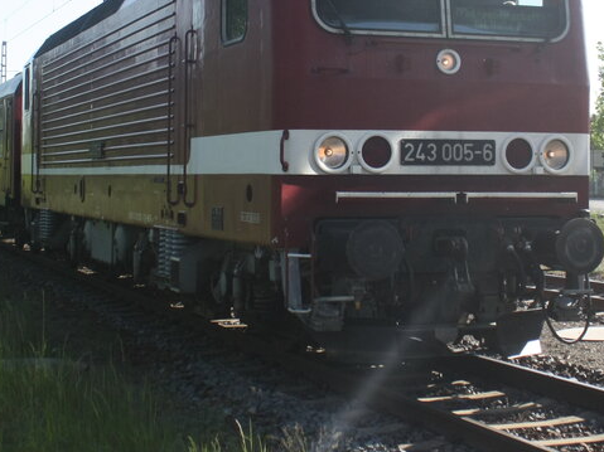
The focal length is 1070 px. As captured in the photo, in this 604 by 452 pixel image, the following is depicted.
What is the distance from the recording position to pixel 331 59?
7133 mm

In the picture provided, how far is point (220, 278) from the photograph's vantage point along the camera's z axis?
8916 mm

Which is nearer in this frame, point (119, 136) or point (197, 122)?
point (197, 122)

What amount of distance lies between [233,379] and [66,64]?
24.7 ft

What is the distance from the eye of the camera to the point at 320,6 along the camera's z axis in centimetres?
720

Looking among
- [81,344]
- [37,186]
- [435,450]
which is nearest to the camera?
[435,450]

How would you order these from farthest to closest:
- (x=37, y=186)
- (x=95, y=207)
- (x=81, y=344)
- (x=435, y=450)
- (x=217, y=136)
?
(x=37, y=186)
(x=95, y=207)
(x=81, y=344)
(x=217, y=136)
(x=435, y=450)

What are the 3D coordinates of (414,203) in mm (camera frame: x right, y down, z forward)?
(771, -159, 7363)

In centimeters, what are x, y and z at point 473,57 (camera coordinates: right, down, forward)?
(123, -121, 756)

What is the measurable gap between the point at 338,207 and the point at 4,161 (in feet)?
46.8

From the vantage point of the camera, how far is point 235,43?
7690mm

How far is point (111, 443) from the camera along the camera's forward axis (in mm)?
6113

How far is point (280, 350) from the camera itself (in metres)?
8.75

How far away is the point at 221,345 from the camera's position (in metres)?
9.64

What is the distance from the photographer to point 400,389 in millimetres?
7643

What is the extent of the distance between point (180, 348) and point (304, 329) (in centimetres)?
174

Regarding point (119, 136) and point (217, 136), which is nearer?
point (217, 136)

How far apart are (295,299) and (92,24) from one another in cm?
700

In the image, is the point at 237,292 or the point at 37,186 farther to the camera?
the point at 37,186

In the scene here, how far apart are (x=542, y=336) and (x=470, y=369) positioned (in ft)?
6.20

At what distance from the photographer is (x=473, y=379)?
317 inches

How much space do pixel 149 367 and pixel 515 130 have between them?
3.45m

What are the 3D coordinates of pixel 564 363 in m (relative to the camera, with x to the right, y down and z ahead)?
(2.05, 1.06, 8.50)
